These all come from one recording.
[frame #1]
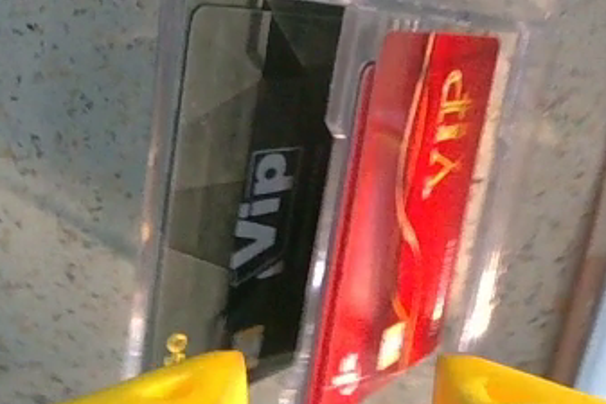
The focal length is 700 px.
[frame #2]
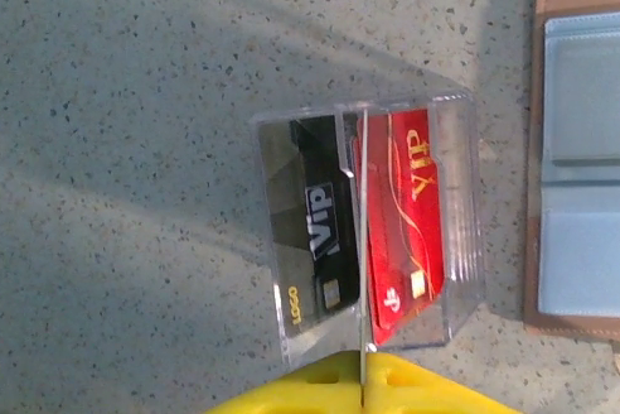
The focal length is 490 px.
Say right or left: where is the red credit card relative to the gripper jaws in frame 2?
right
